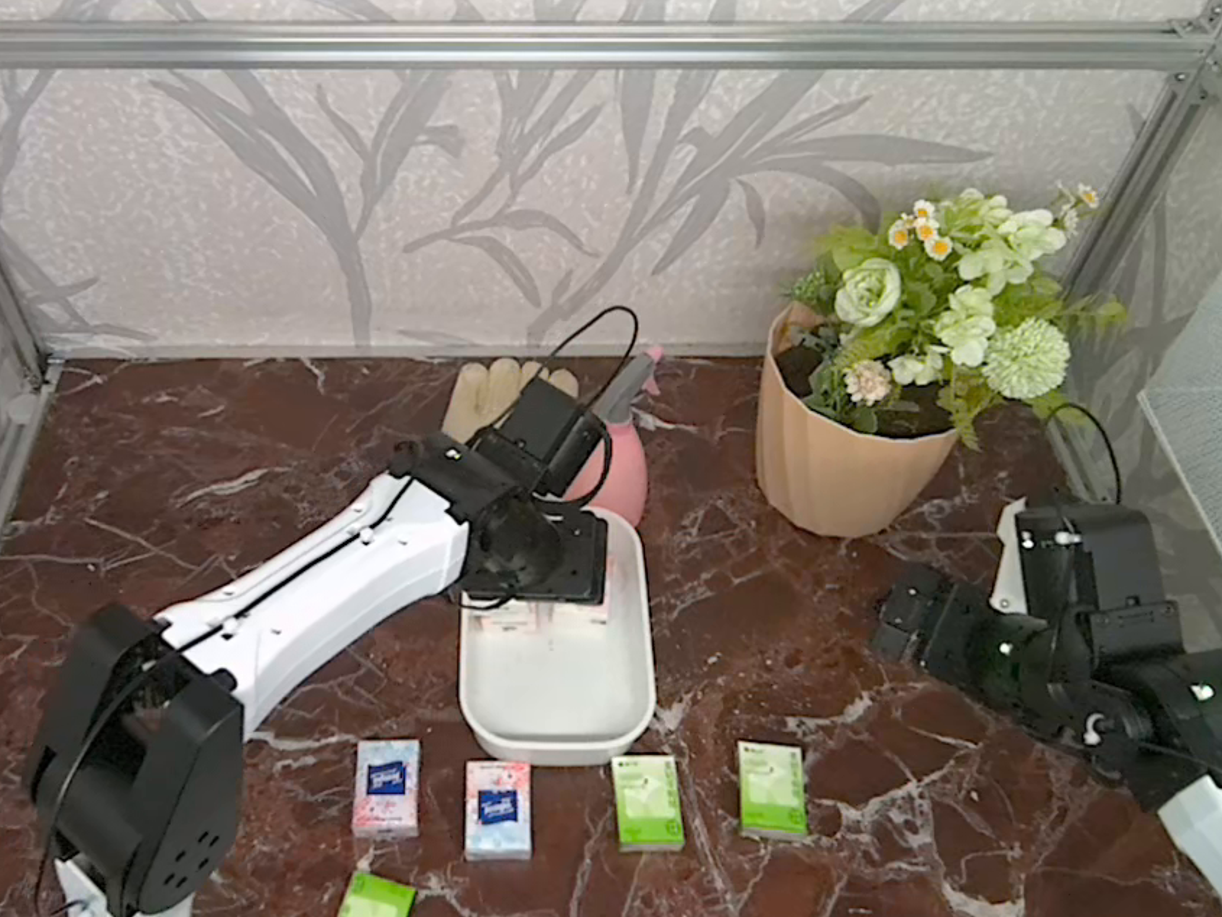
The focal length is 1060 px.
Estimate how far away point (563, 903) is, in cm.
84.6
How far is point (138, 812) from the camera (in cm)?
48.3
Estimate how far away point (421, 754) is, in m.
0.908
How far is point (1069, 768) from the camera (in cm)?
91.9
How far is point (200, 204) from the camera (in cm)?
111.7
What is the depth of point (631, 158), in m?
1.081
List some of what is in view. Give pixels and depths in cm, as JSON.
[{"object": "terracotta pot with flowers", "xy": [907, 333], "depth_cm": 87.5}]
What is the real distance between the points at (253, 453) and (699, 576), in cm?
48.4
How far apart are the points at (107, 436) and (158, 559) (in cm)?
18.1
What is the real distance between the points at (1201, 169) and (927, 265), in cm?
35.9
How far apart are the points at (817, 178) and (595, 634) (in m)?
0.524
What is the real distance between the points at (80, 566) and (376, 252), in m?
0.448
